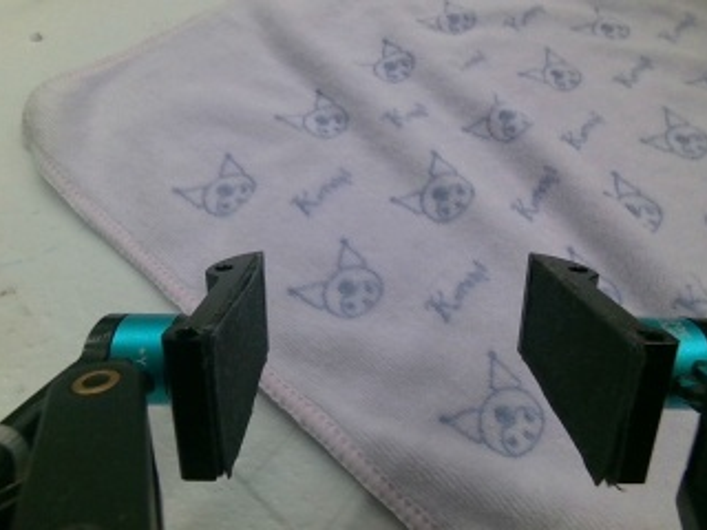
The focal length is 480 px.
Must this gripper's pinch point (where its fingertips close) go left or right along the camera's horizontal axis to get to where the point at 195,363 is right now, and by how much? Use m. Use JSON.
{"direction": "left", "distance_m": 0.032}

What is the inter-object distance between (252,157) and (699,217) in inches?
6.82

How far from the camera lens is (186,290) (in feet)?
0.52

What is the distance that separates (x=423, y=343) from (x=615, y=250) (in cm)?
8.1

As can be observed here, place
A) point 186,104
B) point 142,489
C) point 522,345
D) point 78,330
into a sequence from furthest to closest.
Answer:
point 186,104
point 78,330
point 522,345
point 142,489

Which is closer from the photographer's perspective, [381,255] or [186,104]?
[381,255]

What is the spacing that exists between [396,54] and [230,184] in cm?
10.8

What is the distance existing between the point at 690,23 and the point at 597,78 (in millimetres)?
80

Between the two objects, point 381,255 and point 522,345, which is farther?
point 381,255

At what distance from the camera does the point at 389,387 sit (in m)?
0.14

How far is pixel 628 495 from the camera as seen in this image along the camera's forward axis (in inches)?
5.11

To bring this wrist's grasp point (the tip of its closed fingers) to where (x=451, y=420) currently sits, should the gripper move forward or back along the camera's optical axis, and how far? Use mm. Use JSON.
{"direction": "forward", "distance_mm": 25}

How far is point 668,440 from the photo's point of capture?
0.437 ft

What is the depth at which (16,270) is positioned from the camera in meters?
0.16

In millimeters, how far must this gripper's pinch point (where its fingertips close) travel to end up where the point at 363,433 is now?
46

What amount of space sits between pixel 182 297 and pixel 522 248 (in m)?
0.12

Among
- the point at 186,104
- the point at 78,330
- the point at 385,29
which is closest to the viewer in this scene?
the point at 78,330

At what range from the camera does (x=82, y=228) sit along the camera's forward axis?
16.8 centimetres

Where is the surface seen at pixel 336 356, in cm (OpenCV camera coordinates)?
(-0.5, 2.8, 14.7)

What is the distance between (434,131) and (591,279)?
0.403 ft

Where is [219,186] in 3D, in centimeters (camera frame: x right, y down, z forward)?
(-5.1, -3.0, 18.1)

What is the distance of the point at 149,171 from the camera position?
7.23 inches

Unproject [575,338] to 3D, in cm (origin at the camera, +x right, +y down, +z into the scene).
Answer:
(4.0, 1.3, 8.6)

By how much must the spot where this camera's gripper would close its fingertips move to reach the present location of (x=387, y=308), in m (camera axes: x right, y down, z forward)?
(0.003, 0.007, 0.043)

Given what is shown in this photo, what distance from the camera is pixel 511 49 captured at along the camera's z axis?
0.23 meters

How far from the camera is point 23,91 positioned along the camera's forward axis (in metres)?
0.21
